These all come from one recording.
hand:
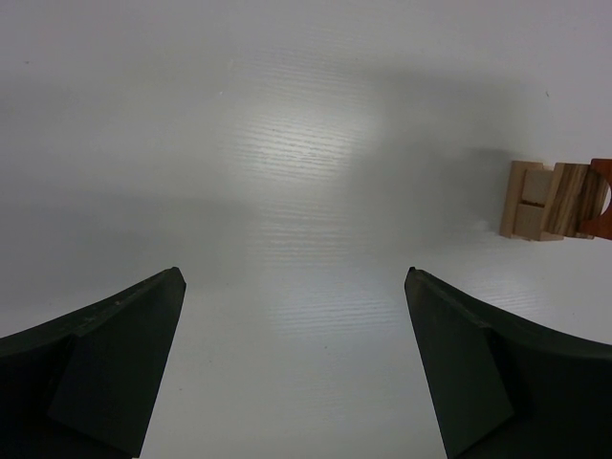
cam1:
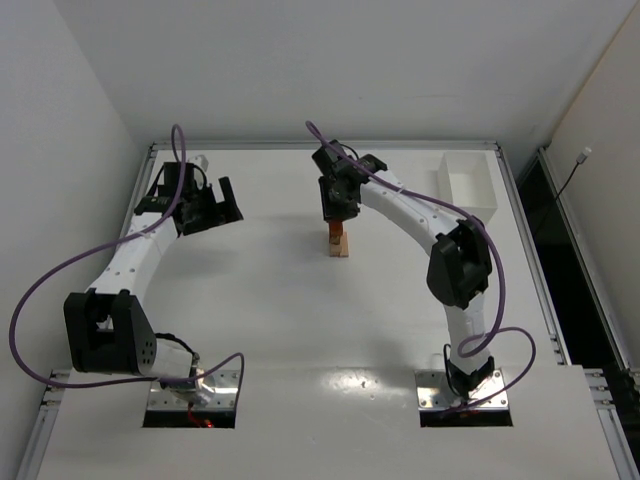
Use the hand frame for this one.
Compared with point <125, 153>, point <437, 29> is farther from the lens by 4.9 centimetres.
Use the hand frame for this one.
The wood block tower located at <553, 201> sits 32.0 centimetres from the camera.
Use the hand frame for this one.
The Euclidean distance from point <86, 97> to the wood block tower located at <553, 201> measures 36.9 centimetres.
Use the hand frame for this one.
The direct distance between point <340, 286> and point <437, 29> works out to 22.9 centimetres.
